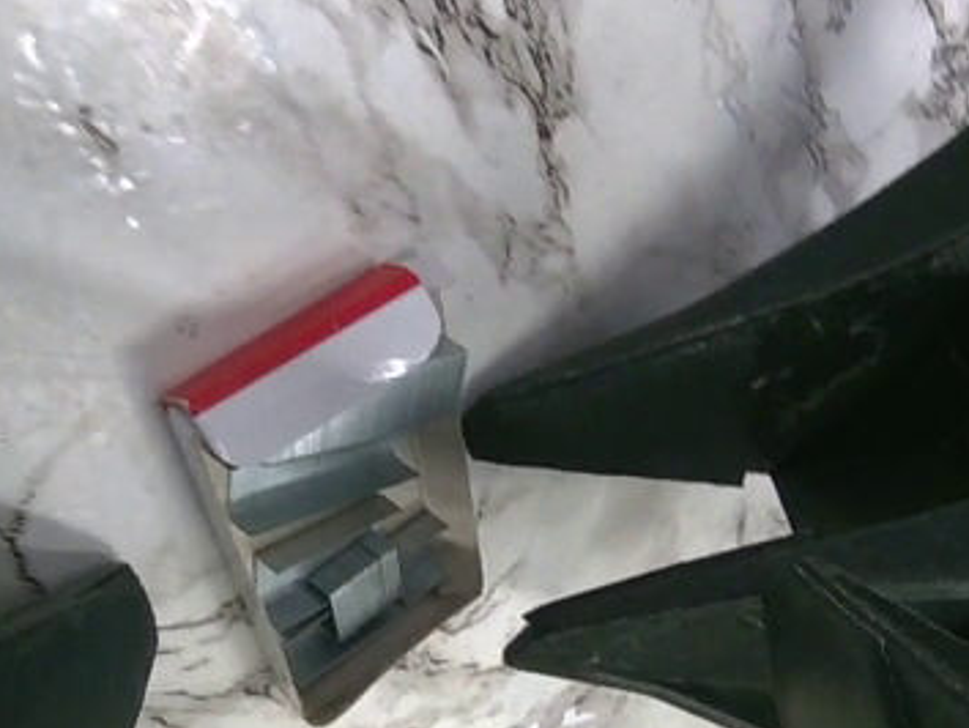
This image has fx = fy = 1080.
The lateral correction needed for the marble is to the left.
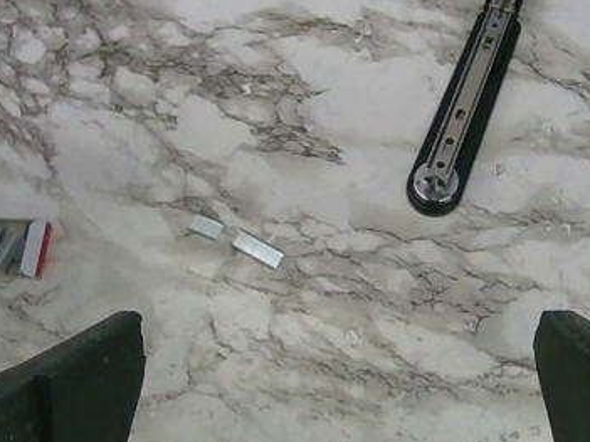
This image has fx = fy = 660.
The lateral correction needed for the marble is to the left.
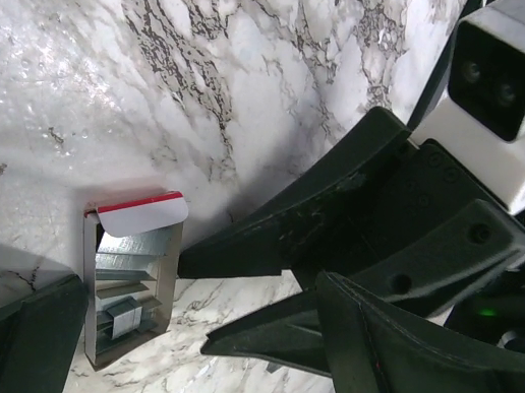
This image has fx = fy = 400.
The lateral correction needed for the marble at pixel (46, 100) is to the left.
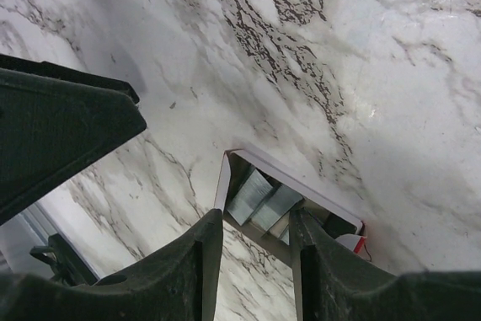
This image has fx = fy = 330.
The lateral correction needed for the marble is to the right.
